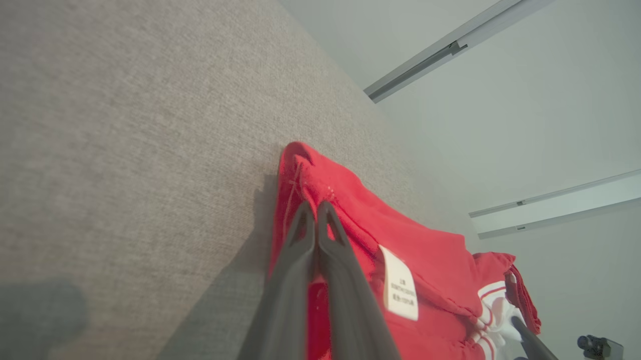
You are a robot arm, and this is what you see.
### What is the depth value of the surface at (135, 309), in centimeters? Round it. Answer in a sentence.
The z-distance from the camera to the surface at (135, 309) is 8 cm.

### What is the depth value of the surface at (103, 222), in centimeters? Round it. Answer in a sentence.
The z-distance from the camera to the surface at (103, 222) is 8 cm.

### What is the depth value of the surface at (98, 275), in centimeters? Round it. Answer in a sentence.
The z-distance from the camera to the surface at (98, 275) is 7 cm.

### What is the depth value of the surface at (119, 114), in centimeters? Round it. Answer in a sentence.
The z-distance from the camera to the surface at (119, 114) is 9 cm.

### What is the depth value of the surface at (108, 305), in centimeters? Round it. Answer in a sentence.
The z-distance from the camera to the surface at (108, 305) is 7 cm.

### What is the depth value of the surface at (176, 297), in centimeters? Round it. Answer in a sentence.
The z-distance from the camera to the surface at (176, 297) is 9 cm.

